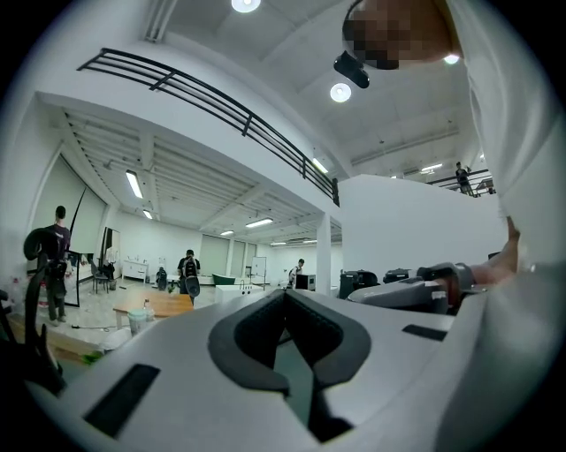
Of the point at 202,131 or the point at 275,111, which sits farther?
the point at 275,111

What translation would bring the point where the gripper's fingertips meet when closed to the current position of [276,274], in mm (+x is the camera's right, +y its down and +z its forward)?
(-343, 2359, 6286)

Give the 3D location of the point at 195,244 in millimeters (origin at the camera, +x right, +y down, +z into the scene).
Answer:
(-4198, 891, 5748)

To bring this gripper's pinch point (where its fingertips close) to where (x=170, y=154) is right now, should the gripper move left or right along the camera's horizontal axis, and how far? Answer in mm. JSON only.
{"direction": "left", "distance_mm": 1828}

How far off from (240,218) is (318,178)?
2.85m

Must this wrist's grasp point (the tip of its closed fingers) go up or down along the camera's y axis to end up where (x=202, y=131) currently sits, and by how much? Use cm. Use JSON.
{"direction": "up", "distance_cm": 117.3}

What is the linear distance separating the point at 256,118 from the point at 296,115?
170.4 cm

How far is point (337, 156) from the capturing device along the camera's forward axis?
15.397 feet

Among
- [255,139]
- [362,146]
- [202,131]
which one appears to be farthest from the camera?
[362,146]

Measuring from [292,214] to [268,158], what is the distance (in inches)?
87.79

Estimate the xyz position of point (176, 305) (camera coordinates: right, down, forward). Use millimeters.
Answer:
(-1515, 1145, 1428)

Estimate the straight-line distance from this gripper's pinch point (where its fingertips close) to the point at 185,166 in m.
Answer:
2.77

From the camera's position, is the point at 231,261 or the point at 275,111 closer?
the point at 275,111

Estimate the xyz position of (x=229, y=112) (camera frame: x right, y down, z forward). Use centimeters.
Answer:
(-89.5, -189.7, 174.7)

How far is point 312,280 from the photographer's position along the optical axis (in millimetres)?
3565

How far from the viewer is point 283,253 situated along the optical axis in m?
6.48

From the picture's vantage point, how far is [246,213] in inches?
159.56

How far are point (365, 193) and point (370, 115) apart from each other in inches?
125.86

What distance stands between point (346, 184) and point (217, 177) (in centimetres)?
360.8

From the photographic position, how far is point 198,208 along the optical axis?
373.5 cm

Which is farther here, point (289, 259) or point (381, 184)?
point (289, 259)

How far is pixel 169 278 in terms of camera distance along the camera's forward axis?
10.713 ft

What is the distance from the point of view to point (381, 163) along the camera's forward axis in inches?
219.05

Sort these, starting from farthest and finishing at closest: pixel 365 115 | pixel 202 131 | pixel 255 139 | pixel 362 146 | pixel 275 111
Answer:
pixel 362 146 > pixel 365 115 > pixel 275 111 > pixel 255 139 > pixel 202 131

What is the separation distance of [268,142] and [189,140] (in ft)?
4.85

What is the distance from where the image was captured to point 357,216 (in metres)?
3.45

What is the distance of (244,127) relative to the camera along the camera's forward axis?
1.92 metres
